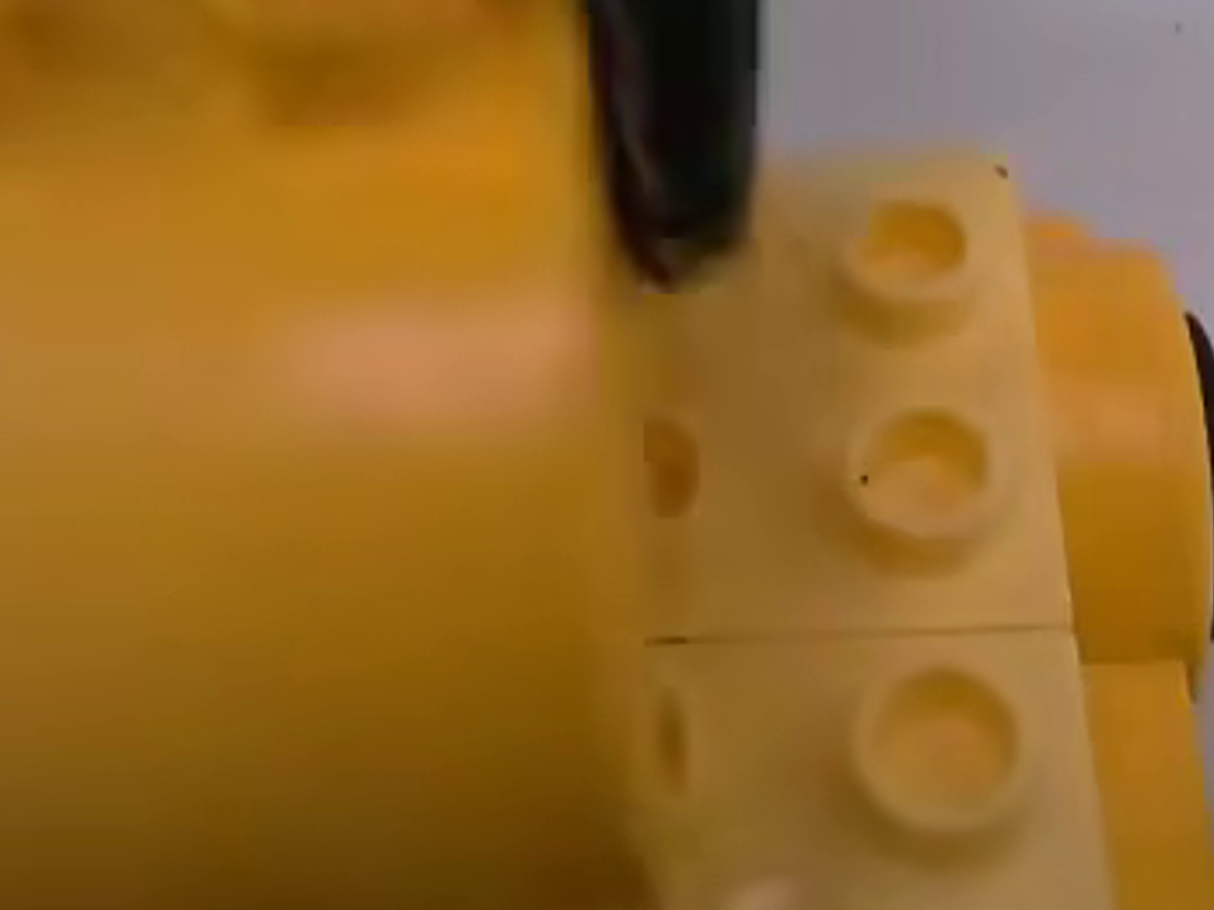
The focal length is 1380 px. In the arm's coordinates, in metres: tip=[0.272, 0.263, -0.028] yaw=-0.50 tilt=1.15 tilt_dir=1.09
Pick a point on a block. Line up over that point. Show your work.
Block: pixel (848, 425)
Spot straight below the gripper: (826, 813)
Gap right in the image ≈ 0.003 m
Gap up in the image ≈ 0.011 m
Image right, in the arm's axes = (cos(yaw), sin(yaw)) = (cos(-0.50), sin(-0.50)) = (0.878, -0.479)
Image up, in the arm's axes = (-sin(yaw), cos(yaw)) = (0.479, 0.878)
Move = gap right * image right + gap up * image up = 0.003 * (0.878, -0.479) + 0.011 * (0.479, 0.878) = (0.008, 0.008) m
Target = tip + move = (0.272, 0.263) + (0.008, 0.008) = (0.280, 0.271) m
Length of the move = sqrt(0.008^2 + 0.008^2) = 0.011 m
Already lined up (within 0.02 m)? 0.011 < 0.02, so yes
